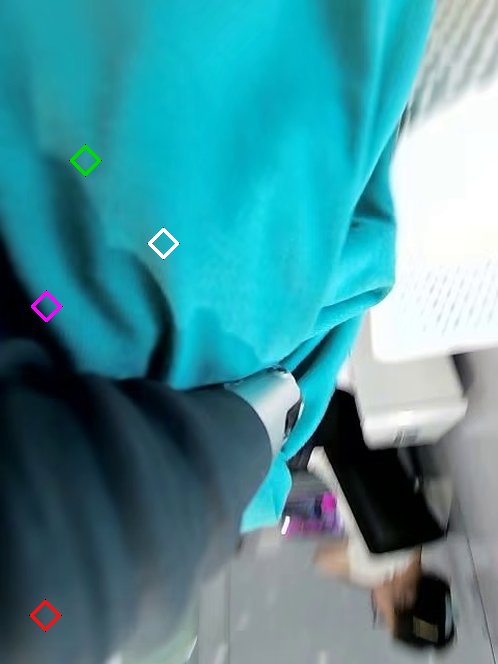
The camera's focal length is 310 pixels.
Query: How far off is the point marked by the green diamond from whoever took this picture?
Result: 6.5cm
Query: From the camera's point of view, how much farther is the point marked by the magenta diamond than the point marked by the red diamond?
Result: 2.1cm
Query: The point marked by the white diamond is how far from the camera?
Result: 7.4cm
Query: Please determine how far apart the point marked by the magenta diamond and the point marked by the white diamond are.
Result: 2.9cm
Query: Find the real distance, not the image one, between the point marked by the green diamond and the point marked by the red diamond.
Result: 8.1cm
